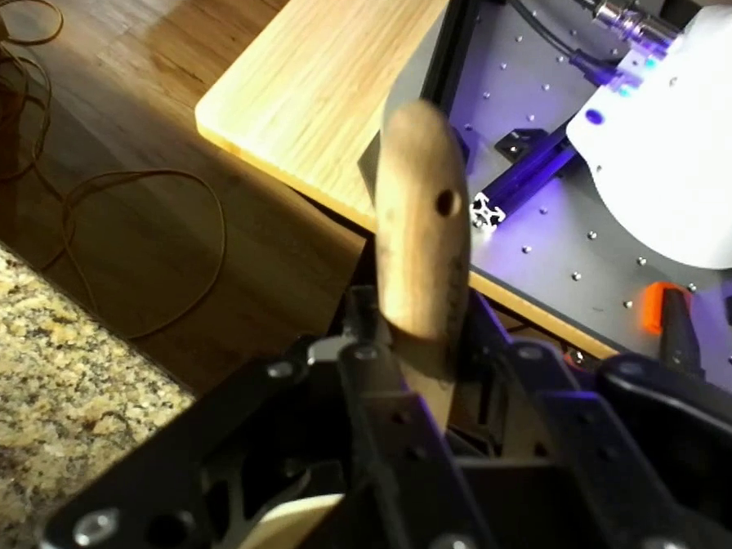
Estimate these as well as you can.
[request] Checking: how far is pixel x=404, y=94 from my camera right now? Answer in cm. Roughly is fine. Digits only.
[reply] 49
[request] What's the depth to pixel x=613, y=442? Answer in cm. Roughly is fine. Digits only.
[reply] 10
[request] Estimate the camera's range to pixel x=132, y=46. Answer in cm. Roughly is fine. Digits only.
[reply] 159
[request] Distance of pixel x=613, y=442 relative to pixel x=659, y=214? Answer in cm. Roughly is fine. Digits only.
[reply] 37
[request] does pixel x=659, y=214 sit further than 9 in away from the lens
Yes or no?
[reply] yes
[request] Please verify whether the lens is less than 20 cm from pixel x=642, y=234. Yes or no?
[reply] no
